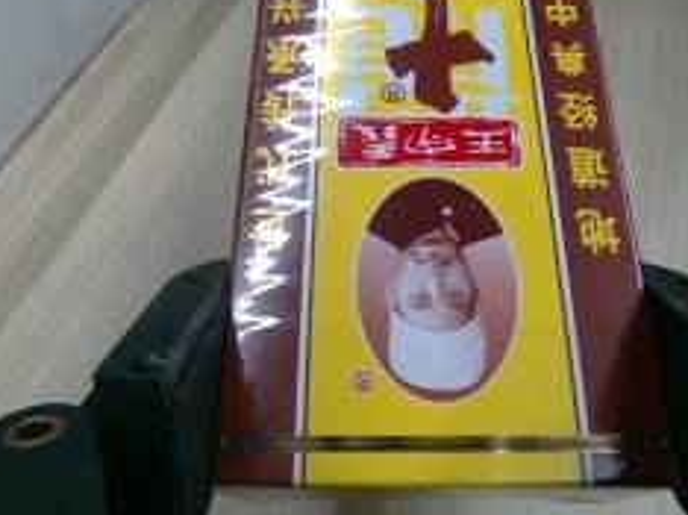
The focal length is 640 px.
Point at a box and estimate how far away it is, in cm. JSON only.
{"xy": [439, 360], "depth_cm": 7.6}
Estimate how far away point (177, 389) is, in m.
0.065
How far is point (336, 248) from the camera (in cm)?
8.2
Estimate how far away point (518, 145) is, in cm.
8.8
